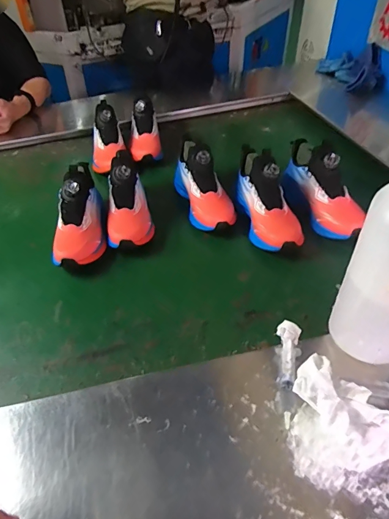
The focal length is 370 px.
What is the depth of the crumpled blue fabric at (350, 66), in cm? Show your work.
Edges: (316, 72), (382, 72)
Actual size ≈ 19.3 cm
Apparent size = 382 - 316 = 66 px
Distance from the camera = focal length · actual size / apparent size = 370 · 19.3 / 66 = 108.2 cm
